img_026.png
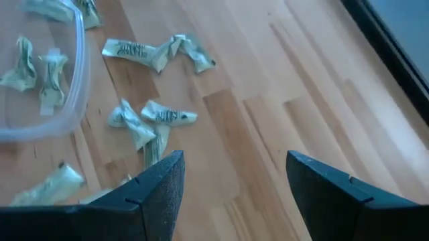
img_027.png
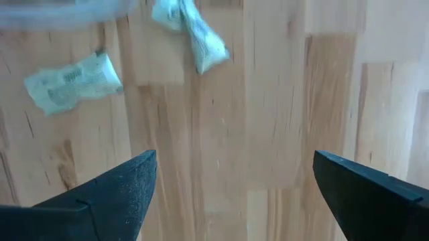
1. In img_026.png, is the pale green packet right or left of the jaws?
left
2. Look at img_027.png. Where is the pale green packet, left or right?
left
